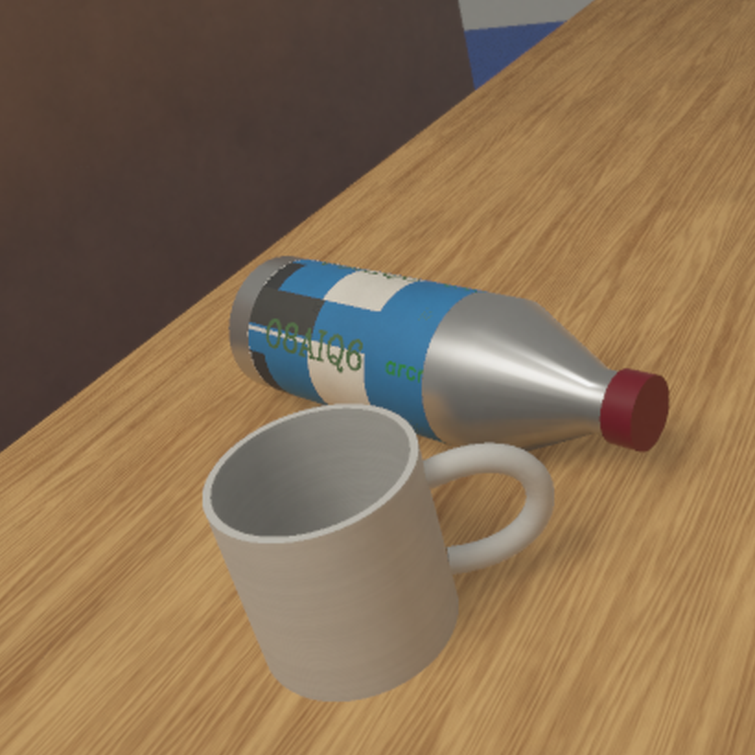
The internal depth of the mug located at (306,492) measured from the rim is 64 mm.
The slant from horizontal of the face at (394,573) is 90 degrees.
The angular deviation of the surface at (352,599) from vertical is 0 degrees.
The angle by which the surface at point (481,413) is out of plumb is 7 degrees.
